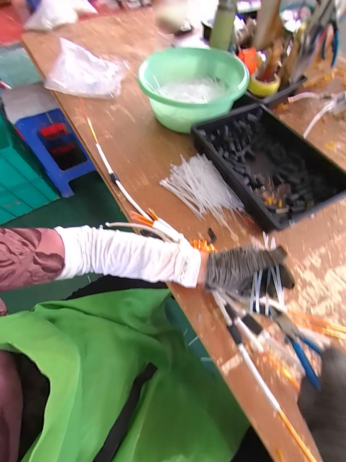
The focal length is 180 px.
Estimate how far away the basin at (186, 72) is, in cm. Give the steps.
Edges: (137, 80), (249, 80)
Real span: about 35.1 cm
Span in pixels = 249 - 137 = 112 px
Distance = focal length * real span / span in pixels = 180 * 35.1 / 112 = 56.4 cm
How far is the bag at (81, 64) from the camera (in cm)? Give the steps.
Edges: (52, 64), (120, 87)
Real span: about 26.0 cm
Span in pixels = sqrt((120 - 52)^2 + (87 - 64)^2) = 72 px
Distance = focal length * real span / span in pixels = 180 * 26.0 / 72 = 65.0 cm
